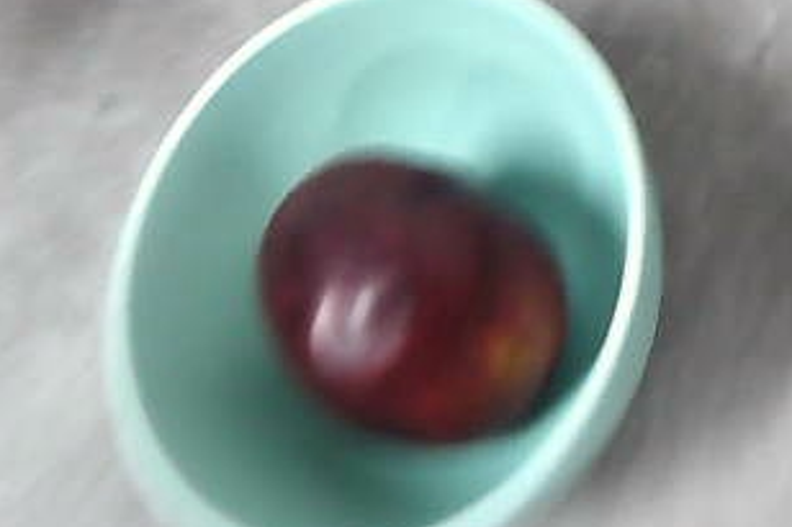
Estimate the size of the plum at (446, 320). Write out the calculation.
Real size ≈ 6.4 cm
Endpoints: (265, 230), (551, 373)
Size in the image = sqrt((551 - 265)^2 + (373 - 230)^2) = 320 px
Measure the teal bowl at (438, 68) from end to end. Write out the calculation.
Real size ≈ 12.4 cm
Endpoints: (119, 445), (631, 123)
Size in the image = sqrt((631 - 119)^2 + (445 - 123)^2) = 605 px
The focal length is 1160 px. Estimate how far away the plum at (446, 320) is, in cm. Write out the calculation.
Distance = focal length * real size / size in the image = 1160 * 6.4 / 320 = 23.2 cm
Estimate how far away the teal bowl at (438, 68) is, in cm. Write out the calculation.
Distance = focal length * real size / size in the image = 1160 * 12.4 / 605 = 23.8 cm
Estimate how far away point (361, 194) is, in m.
0.224
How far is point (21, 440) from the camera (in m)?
0.328
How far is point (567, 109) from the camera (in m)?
0.243
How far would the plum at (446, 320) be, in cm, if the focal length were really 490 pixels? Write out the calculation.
Distance = focal length * real size / size in the image = 490 * 6.4 / 320 = 9.8 cm
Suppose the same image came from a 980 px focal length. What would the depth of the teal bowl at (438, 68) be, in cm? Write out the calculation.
Distance = focal length * real size / size in the image = 980 * 12.4 / 605 = 20.1 cm
